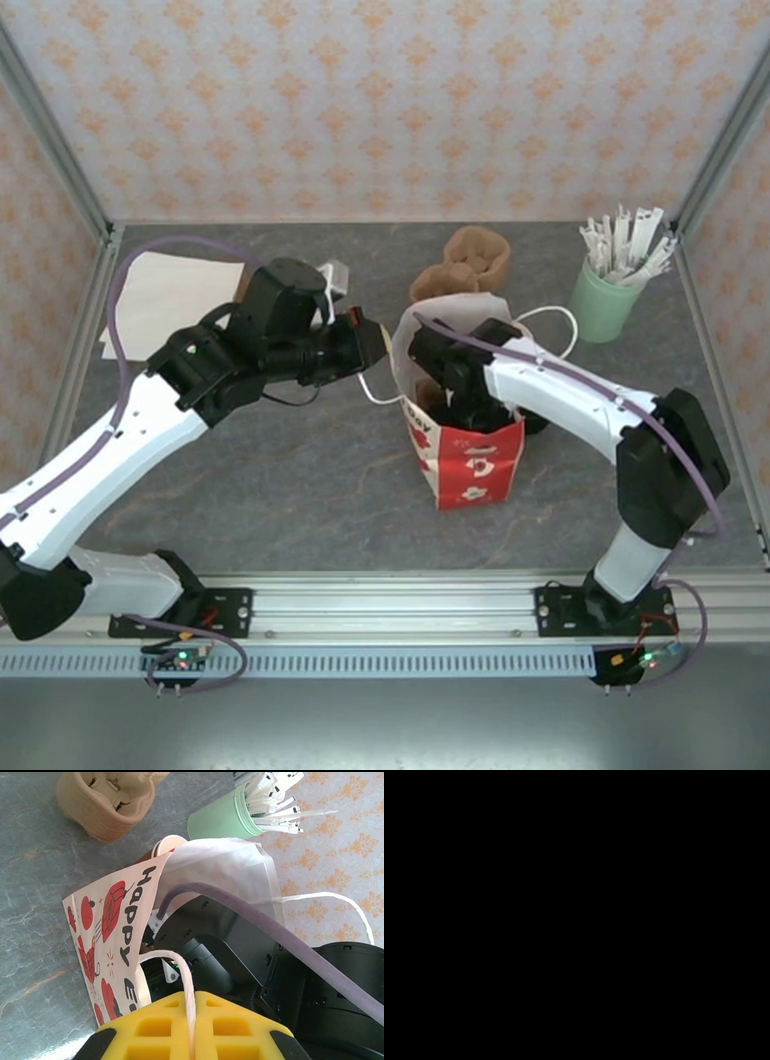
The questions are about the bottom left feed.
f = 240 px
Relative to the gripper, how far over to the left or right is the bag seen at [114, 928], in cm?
Left by 6 centimetres
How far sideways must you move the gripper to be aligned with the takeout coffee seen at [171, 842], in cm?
Left by 3 centimetres
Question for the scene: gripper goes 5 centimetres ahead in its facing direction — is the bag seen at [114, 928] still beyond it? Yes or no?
Yes
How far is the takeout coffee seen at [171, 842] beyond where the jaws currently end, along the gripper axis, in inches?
Approximately 12 inches
